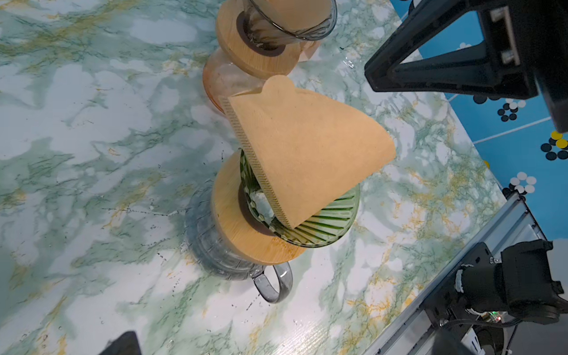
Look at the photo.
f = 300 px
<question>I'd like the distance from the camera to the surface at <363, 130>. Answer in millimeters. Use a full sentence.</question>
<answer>The z-distance from the camera to the surface at <363, 130> is 196 millimeters.</answer>
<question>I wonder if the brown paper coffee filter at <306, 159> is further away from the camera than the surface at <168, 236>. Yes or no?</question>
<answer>No.</answer>
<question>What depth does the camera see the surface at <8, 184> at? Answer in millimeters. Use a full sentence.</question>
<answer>Along the camera's viewing axis, the surface at <8, 184> is 269 millimeters out.</answer>
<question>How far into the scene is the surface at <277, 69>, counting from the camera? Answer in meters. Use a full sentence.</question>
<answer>From the lens, the surface at <277, 69> is about 0.326 meters away.</answer>
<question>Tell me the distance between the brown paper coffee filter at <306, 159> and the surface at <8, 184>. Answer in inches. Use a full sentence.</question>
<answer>The brown paper coffee filter at <306, 159> and the surface at <8, 184> sit about 10.9 inches from each other.</answer>
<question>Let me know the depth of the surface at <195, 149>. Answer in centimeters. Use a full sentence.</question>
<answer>The surface at <195, 149> sits 36.0 centimeters from the camera.</answer>
